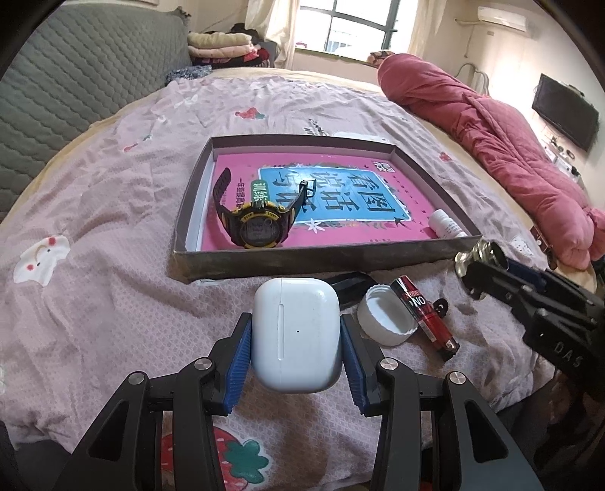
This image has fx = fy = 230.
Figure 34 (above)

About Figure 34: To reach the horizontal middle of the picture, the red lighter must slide left.
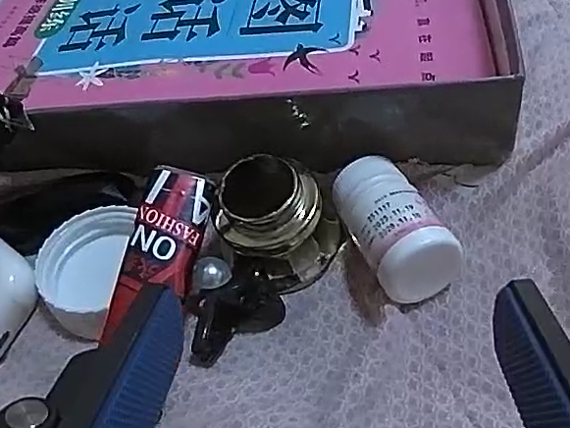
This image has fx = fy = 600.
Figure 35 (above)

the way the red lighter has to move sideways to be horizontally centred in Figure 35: right.
